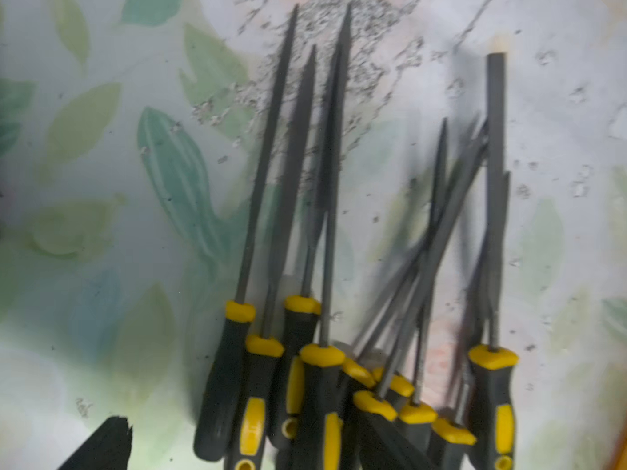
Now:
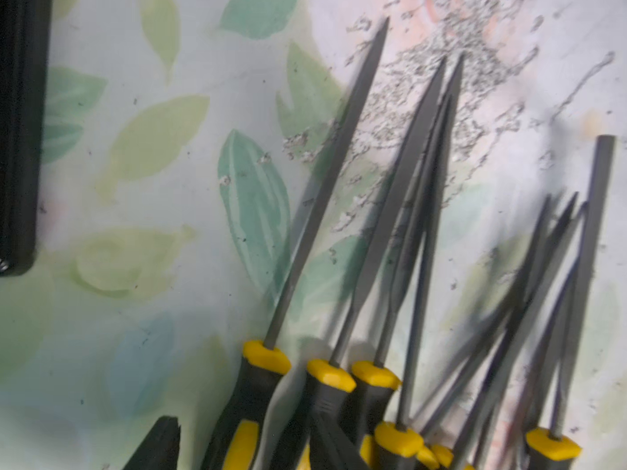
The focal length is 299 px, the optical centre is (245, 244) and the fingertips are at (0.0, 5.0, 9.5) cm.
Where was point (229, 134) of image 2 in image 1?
[143, 111]
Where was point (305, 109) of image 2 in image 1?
[206, 78]
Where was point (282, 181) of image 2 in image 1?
[195, 144]
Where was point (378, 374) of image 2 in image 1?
[301, 302]
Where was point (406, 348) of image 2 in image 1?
[322, 277]
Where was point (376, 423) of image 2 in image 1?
[303, 345]
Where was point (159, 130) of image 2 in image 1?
[83, 116]
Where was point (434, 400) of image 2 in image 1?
[371, 326]
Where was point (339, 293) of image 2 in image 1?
[263, 236]
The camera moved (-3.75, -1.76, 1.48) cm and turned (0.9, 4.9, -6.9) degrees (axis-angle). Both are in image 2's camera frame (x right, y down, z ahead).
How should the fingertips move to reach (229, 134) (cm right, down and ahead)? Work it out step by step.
Same point in image 1: (143, 111)
Lens distortion: small
Without the rotation = (143, 111) rotated by (-0.9, -4.9, 6.9) degrees = (132, 99)
Parallax in x = 132 − 229 = -97 px
Pixels from centre = 132 − 245 = -113 px
Depth = (focal length × move right − pixels from centre × move ahead) / parallax = (299 × (-3.75) − (-113) × 1.48) / (-97) = (-1121.25 − (-167.24)) / (-97) = -954.01 / (-97) = 9.8 cm
Right of the camera ≈ -0.5 cm
Down from the camera ≈ -3.4 cm
From the fingertips = (right, down, depth) − fingertips = (-0.5, -3.4, 9.8) − (0.0, 5.0, 9.5) = (-0.5, -8.4, 0.3) cm
Between the fingers? no
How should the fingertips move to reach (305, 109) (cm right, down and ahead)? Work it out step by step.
Same point in image 1: (206, 78)
Lens distortion: small
Without the rotation = (206, 78) rotated by (-0.9, -4.9, 6.9) degrees = (200, 77)
Parallax in x = 200 − 305 = -105 px
Pixels from centre = 200 − 245 = -45 px
Depth = (focal length × move right − pixels from centre × move ahead) / parallax = (299 × (-3.75) − (-45) × 1.48) / (-105) = (-1121.25 − (-66.6)) / (-105) = -1054.65 / (-105) = 10.0 cm
Right of the camera ≈ 2.0 cm
Down from the camera ≈ -4.3 cm
From the fingertips = (right, down, depth) − fingertips = (2.0, -4.3, 10.0) − (0.0, 5.0, 9.5) = (2.0, -9.3, 0.5) cm
Between the fingers? no
